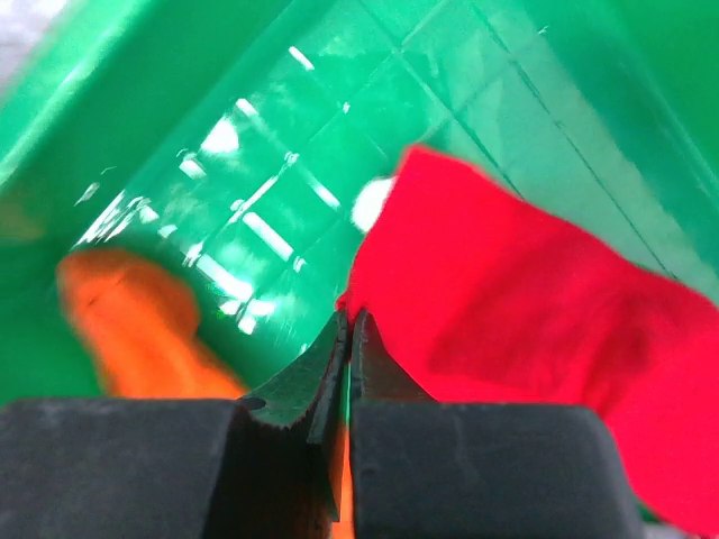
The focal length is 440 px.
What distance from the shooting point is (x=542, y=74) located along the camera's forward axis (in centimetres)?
15.0

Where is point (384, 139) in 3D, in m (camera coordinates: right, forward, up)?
(0.006, 0.156, 0.045)

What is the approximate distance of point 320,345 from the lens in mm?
111

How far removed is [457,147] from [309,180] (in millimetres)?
54

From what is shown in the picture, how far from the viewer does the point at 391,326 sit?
161 millimetres

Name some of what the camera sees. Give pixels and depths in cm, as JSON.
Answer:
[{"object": "red sock", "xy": [528, 314], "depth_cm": 17.0}]

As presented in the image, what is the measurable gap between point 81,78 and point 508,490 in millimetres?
109

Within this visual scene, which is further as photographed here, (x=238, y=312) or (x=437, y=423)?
(x=238, y=312)

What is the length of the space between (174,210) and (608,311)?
16.9 cm

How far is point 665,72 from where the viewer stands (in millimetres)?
143

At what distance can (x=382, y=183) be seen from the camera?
160 millimetres

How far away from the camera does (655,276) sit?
0.17 metres

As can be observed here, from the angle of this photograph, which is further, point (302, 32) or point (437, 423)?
point (302, 32)

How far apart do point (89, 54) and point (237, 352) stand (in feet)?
0.38

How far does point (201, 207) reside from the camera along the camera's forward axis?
0.16 m

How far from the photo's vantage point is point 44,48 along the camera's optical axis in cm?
9.0

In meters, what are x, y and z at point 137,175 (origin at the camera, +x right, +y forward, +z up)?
(-0.081, 0.154, 0.032)

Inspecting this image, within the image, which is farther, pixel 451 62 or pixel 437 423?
pixel 451 62
